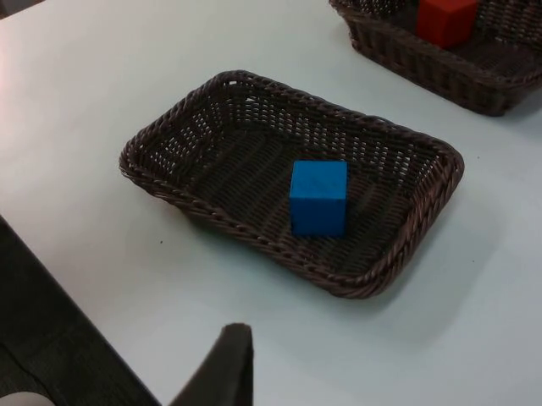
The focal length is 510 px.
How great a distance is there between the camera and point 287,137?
22.37 inches

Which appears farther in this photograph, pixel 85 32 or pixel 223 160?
pixel 85 32

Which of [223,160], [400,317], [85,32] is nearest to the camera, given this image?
[400,317]

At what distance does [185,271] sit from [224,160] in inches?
5.58

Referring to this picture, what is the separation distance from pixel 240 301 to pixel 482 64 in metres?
0.43

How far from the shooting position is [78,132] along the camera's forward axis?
2.059 feet

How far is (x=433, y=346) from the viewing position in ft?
1.36

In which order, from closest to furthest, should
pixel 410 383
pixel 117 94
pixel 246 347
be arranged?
pixel 246 347, pixel 410 383, pixel 117 94

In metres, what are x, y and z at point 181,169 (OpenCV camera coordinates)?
(-0.093, -0.051, 0.548)

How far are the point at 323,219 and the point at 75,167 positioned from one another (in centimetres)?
30.0

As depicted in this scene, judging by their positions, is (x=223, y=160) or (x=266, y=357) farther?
(x=223, y=160)

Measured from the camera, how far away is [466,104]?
23.49 inches

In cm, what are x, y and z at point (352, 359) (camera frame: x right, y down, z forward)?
(6.6, 11.3, 41.1)

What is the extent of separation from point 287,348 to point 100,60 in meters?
0.52

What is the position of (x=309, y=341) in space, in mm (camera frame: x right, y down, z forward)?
(33, 102, 423)

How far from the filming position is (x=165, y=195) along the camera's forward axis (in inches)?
18.23

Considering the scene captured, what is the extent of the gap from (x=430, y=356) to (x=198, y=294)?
201 millimetres

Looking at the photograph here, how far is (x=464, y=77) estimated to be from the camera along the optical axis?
0.56m

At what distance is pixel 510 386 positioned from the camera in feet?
1.27

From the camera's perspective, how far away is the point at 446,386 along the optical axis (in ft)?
1.28

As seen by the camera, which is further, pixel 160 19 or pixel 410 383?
pixel 160 19

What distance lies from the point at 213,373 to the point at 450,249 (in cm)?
42.6

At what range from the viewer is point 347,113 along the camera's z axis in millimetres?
519
